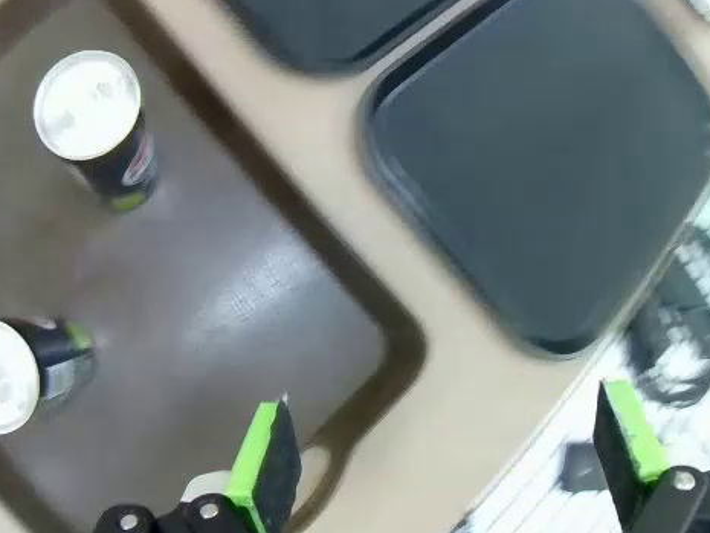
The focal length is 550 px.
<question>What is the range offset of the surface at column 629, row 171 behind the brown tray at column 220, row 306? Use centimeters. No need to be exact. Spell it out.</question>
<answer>nine centimetres</answer>
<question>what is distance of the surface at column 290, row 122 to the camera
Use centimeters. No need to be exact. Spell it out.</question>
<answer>thirty-seven centimetres</answer>
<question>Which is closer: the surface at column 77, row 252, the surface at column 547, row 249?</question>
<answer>the surface at column 77, row 252</answer>
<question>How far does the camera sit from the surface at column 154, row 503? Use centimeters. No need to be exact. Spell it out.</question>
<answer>thirty-three centimetres</answer>
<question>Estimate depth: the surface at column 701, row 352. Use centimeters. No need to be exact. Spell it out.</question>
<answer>sixty-four centimetres</answer>
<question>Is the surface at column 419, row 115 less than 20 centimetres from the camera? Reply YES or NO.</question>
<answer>NO</answer>
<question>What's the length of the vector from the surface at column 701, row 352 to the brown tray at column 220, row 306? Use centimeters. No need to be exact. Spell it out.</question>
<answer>sixty-three centimetres</answer>
